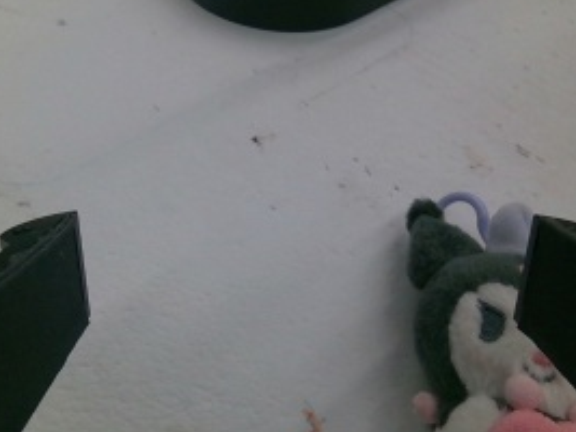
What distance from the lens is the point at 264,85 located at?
0.273m

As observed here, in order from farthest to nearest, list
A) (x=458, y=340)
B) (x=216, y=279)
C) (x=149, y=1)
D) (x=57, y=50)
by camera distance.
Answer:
1. (x=149, y=1)
2. (x=57, y=50)
3. (x=216, y=279)
4. (x=458, y=340)

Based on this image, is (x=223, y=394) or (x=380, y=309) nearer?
(x=223, y=394)

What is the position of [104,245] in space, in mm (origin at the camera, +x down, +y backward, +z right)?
(13, -197, -79)

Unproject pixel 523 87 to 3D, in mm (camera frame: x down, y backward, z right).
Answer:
(-81, -304, 148)

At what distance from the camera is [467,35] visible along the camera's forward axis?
0.333 m

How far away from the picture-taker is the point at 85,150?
227 mm

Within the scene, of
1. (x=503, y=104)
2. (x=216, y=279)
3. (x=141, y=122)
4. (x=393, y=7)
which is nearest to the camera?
(x=216, y=279)

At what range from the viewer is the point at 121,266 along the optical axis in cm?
19.2

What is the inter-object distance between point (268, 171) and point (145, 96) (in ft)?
0.280

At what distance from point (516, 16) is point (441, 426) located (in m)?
0.323

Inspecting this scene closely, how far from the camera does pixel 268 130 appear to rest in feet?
0.823

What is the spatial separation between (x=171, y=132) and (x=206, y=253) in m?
0.076

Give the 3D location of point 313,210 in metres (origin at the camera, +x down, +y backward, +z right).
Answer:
(-0.003, -0.223, 0.012)

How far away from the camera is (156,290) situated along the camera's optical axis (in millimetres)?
188

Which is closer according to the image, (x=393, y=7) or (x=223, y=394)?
(x=223, y=394)

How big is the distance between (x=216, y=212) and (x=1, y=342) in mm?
154

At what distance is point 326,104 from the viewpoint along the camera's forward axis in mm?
270

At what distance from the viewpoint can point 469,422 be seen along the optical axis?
0.135 meters

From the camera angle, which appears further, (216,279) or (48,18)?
(48,18)

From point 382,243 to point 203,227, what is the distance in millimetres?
82

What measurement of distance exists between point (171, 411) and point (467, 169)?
187mm

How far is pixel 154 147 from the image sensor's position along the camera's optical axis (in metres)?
0.233
